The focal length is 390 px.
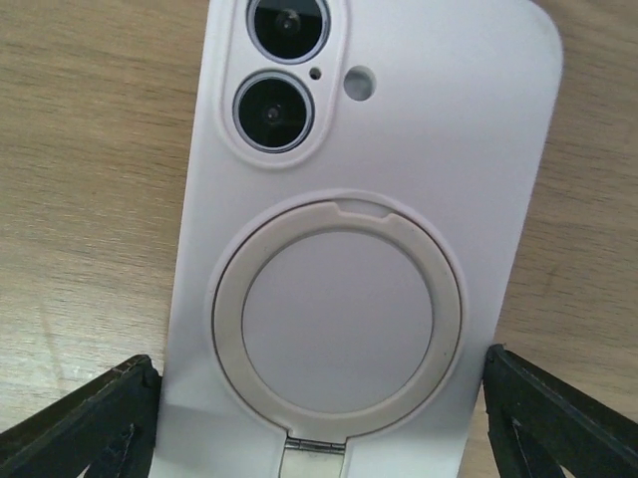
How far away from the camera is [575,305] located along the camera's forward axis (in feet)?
0.340

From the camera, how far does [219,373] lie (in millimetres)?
84

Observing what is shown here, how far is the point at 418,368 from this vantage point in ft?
0.284

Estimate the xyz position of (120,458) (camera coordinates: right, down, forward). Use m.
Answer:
(-0.033, 0.036, 0.064)

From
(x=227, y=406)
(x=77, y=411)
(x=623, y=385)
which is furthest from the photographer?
(x=623, y=385)

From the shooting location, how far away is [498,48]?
0.252ft

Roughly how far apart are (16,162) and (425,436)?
116mm

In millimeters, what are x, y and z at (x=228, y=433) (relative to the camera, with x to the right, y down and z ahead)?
(-21, 43, 87)

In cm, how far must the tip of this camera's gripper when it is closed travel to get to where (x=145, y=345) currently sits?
4.7

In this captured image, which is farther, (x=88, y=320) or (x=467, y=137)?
(x=88, y=320)

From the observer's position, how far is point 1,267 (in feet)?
0.315

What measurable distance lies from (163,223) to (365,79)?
0.058 metres

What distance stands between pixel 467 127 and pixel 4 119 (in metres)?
0.104

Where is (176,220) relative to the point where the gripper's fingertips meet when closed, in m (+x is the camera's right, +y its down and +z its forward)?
(-0.036, -0.038, 0.000)

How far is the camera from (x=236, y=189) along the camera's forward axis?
0.257ft

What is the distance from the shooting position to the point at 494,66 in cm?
7.7

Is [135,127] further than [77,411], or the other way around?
[135,127]

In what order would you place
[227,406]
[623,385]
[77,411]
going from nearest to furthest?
[77,411] < [227,406] < [623,385]

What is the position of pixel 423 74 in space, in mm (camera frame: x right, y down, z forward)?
(20, -33, 77)

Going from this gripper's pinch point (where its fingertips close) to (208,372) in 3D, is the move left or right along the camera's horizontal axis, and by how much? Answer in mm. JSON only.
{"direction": "left", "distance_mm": 25}

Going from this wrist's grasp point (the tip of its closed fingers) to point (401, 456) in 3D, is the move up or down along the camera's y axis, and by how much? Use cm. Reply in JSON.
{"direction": "down", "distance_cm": 1.7}

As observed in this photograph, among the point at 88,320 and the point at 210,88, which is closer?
the point at 210,88

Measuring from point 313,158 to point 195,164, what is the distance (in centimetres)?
2.3

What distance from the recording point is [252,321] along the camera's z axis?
83mm

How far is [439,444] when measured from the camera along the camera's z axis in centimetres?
9.0

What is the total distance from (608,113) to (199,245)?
0.102 meters
